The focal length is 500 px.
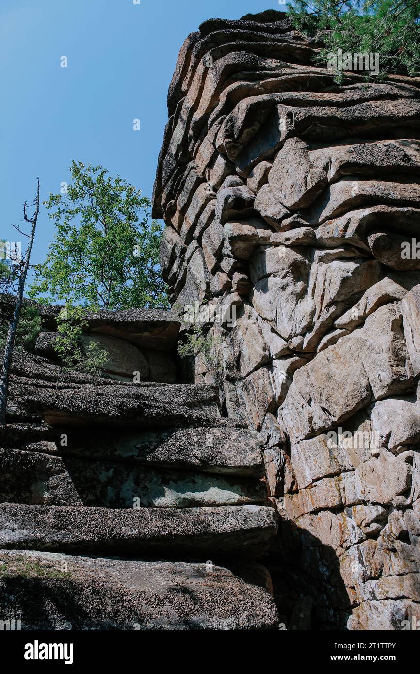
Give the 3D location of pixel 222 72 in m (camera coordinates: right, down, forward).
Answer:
(0.31, -6.39, 12.17)

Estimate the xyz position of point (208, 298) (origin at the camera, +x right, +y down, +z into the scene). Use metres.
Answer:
(-0.05, -1.09, 14.39)

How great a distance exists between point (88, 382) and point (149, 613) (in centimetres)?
591

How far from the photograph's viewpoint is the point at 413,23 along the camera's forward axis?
9.78 meters

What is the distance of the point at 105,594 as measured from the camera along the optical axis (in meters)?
4.93

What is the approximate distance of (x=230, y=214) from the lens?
11656 millimetres

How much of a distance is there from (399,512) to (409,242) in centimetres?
448

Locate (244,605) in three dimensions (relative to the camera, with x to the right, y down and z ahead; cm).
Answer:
(37, 294, 552)

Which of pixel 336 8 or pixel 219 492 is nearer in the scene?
pixel 219 492

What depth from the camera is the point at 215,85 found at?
40.8ft

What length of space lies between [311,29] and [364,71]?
1.96 meters

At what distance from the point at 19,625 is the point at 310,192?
844 centimetres

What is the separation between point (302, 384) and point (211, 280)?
5220 mm

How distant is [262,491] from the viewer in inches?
287

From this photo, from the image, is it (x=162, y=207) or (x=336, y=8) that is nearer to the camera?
(x=336, y=8)

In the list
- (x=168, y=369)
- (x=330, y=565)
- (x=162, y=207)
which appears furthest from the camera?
(x=162, y=207)

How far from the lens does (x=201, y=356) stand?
1376 centimetres

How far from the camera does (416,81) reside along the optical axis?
12039 mm

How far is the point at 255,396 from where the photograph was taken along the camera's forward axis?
1120 centimetres

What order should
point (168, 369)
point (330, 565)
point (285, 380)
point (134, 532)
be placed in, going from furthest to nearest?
point (168, 369) > point (285, 380) > point (330, 565) > point (134, 532)

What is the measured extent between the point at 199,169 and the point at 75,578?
12020 millimetres

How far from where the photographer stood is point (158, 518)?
6.35 metres

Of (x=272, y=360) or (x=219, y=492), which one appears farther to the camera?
(x=272, y=360)
